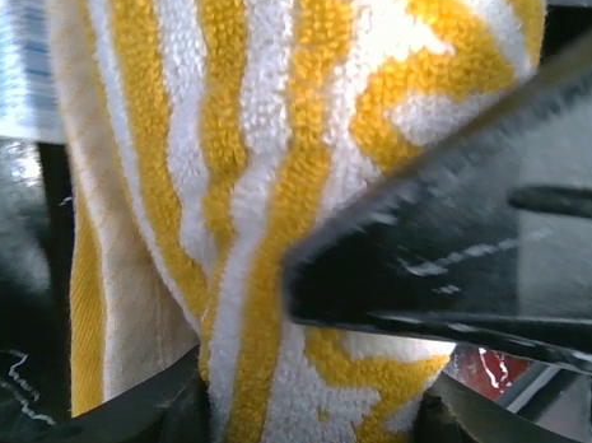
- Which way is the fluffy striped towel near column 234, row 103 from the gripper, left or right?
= left
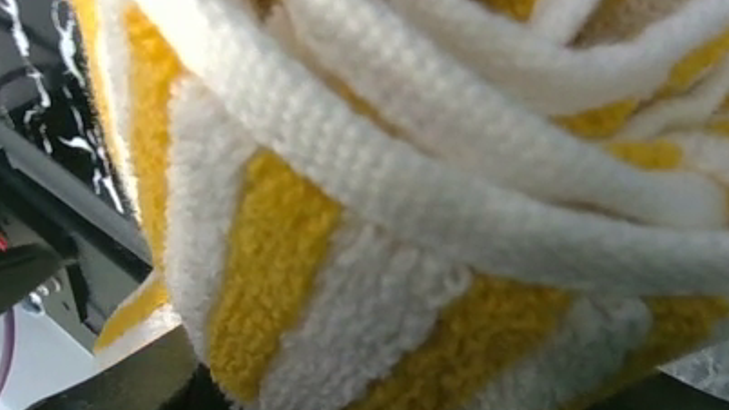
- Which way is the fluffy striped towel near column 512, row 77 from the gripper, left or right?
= right
